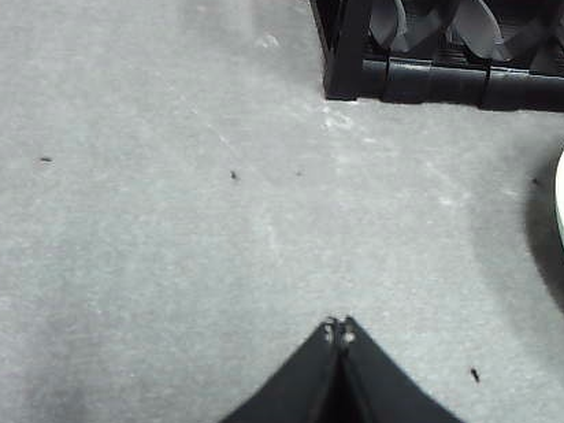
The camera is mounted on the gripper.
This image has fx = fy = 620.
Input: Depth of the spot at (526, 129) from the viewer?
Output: 0.323 meters
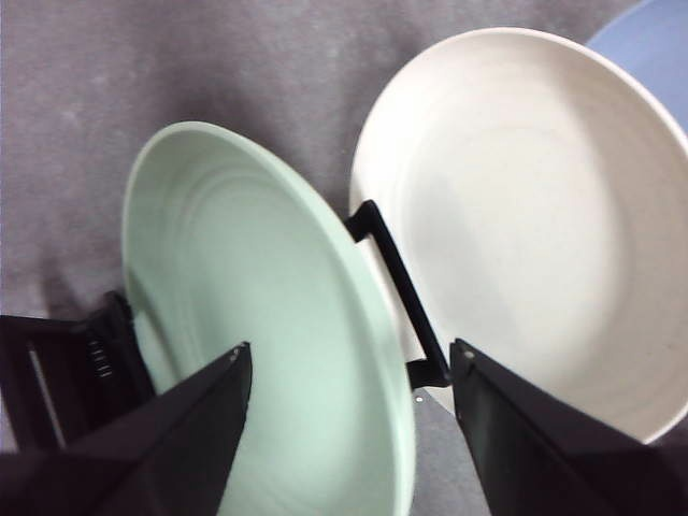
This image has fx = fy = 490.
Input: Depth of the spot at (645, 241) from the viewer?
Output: 0.188 meters
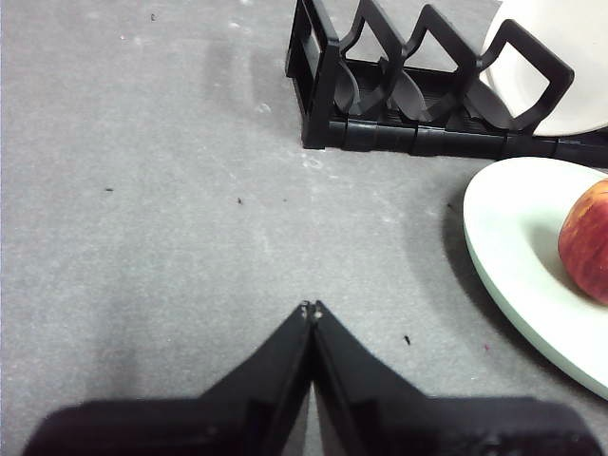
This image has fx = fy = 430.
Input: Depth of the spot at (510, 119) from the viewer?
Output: 0.359 meters
